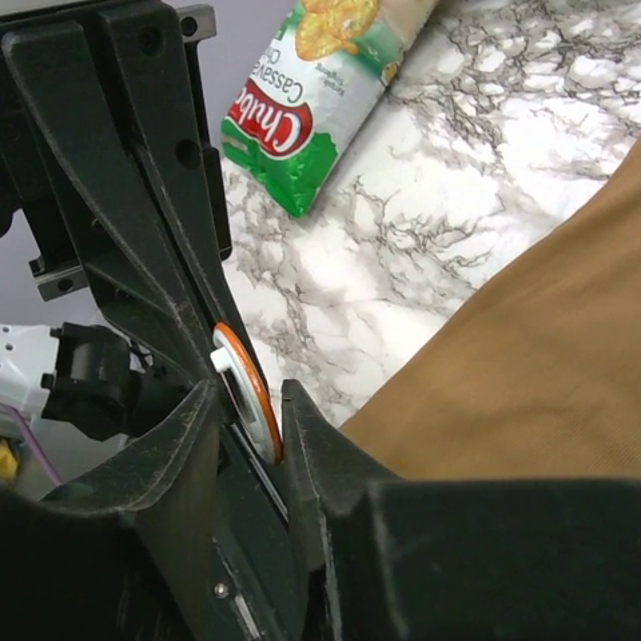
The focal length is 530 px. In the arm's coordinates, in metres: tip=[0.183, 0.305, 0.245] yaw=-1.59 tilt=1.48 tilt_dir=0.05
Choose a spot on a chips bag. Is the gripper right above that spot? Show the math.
Chips bag: pixel (334, 56)
Where the gripper would land: (249, 392)
Gap right in the image ≈ -0.027 m (as if seen from straight overhead; perspective puts the point's pixel right of the landing spot)
Gap up in the image ≈ 0.389 m
Image right, in the arm's axes = (cos(yaw), sin(yaw)) = (cos(-1.59), sin(-1.59)) = (-0.019, -1.000)
Image up, in the arm's axes = (-sin(yaw), cos(yaw)) = (1.000, -0.019)
Move = gap right × image right + gap up × image up = -0.027 × (-0.019, -1.000) + 0.389 × (1.000, -0.019) = (0.390, 0.020) m
Goal = tip + move = (0.183, 0.305) + (0.390, 0.020) = (0.573, 0.325) m
Distance to move = √(0.390² + 0.020²) = 0.391 m
Lined up (within 0.02 m)? 0.391 ≥ 0.02, so no
